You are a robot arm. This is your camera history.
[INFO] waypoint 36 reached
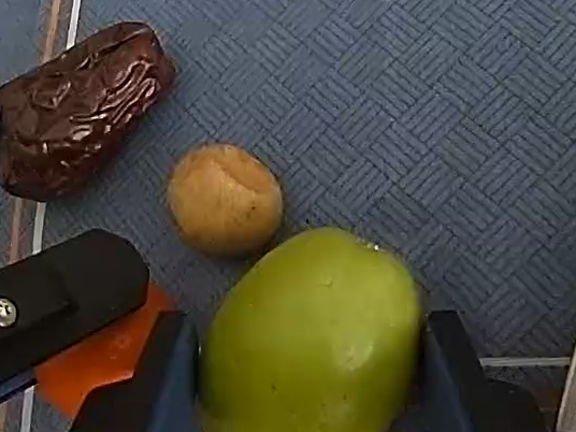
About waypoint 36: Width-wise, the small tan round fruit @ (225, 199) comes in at twenty-six millimetres.
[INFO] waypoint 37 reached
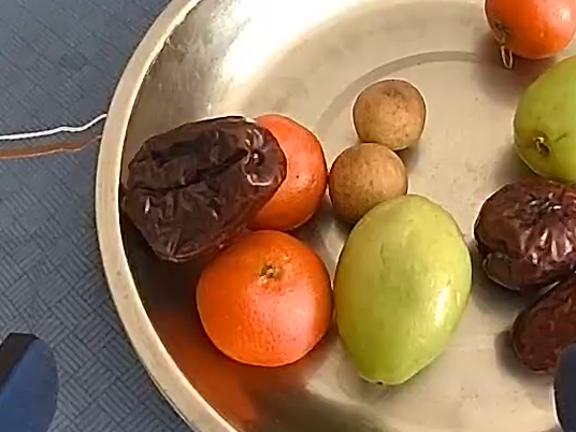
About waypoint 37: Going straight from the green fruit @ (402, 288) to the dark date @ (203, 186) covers fifty-nine millimetres.
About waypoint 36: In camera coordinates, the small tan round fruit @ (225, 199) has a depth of one hundred thirty-eight millimetres.
